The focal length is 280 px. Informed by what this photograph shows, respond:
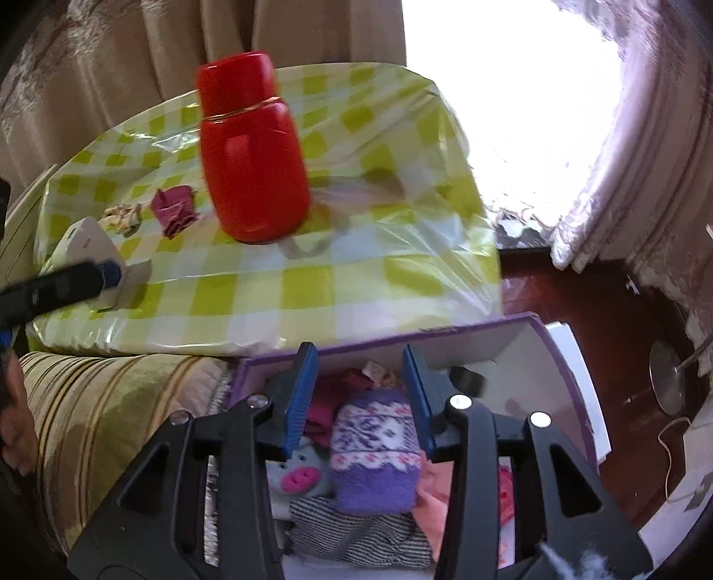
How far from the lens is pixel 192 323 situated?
10.22 inches

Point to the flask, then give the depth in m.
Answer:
[252,151], 0.239 m

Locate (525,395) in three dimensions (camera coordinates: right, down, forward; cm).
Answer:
(19.8, 14.1, 26.5)

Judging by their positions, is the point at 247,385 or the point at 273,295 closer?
the point at 247,385

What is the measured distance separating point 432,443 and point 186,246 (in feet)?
1.289

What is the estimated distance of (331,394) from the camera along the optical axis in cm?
25.8

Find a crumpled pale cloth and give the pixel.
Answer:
(121,216)

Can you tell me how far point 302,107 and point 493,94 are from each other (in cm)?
58.5

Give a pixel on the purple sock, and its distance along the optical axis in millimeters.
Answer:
(377,451), 195 millimeters

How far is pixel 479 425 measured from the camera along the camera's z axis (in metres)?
0.062

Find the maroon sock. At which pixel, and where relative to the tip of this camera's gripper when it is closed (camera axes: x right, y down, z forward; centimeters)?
(175, 210), offset (-29.0, -14.3, 22.0)

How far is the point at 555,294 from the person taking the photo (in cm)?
103.3

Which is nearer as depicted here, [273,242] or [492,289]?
[492,289]

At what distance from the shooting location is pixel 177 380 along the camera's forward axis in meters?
0.196

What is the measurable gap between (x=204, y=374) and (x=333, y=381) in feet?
0.435

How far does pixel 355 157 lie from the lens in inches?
16.93

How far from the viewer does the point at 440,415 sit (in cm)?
7.2

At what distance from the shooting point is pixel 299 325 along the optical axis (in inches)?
10.24

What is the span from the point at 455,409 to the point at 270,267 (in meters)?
0.275

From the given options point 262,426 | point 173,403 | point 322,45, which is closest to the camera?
point 262,426

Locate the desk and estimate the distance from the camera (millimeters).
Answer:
[285, 285], 290 millimeters

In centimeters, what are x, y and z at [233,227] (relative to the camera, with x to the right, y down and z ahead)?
(-15.8, -6.4, 31.4)
